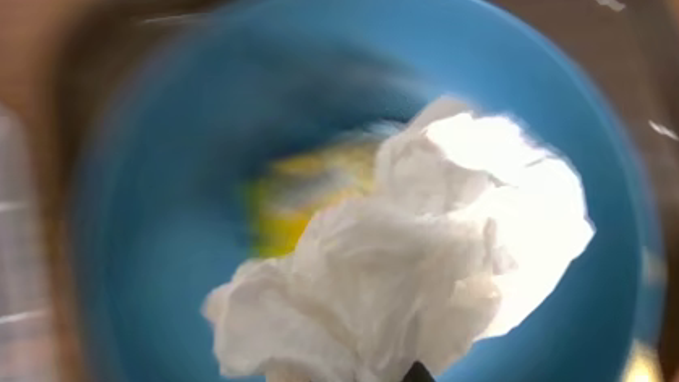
more remote of the tissue at (412, 256) and pixel (649, 26) ... Pixel (649, 26)
3D dist pixel (439, 238) to the wrapper at (290, 201) ... 13.1cm
estimated depth of pixel (636, 219) ... 18.9cm
depth gap the wrapper at (290, 201) vs pixel (115, 345) ... 4.6cm
pixel (52, 8) vs pixel (619, 374) nearer ... Pixel (619, 374)
pixel (439, 238) depth value ... 9.5cm
camera-to-pixel (397, 229) distance ... 9.4cm
